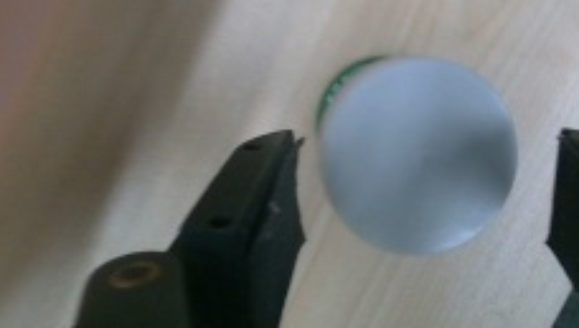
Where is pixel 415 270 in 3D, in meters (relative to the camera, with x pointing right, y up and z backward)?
(0.040, -0.034, -0.172)

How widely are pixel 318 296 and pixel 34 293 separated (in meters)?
0.08

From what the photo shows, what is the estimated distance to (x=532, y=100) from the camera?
15.9 centimetres

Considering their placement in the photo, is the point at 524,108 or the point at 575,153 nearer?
the point at 575,153

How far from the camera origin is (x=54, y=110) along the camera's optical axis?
0.525 feet

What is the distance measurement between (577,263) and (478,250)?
0.08 meters

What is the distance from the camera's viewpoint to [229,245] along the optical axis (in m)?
0.07

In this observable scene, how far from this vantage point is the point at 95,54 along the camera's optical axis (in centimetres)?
15.7

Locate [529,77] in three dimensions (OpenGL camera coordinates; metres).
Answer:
(0.073, 0.026, -0.158)

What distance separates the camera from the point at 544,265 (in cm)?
17.1

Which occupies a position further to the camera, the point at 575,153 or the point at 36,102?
the point at 36,102

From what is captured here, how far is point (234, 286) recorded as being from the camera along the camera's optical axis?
0.08 meters

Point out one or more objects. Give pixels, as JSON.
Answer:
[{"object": "bottle", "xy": [417, 151]}]

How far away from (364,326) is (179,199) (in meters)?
0.07

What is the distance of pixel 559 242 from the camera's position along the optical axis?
9.6 cm

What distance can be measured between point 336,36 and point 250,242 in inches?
3.70

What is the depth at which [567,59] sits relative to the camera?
0.16m
